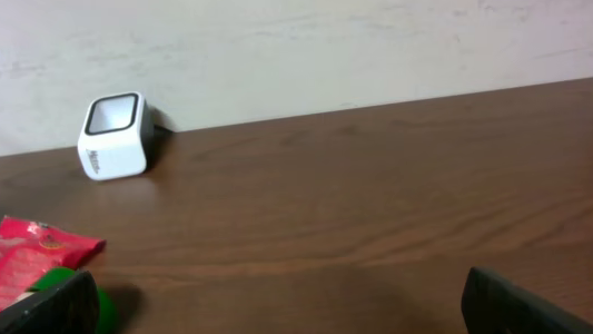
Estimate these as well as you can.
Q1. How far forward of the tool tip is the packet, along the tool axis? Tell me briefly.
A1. Estimated 20.5 cm.

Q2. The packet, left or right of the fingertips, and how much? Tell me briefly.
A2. That's 23.7 cm left.

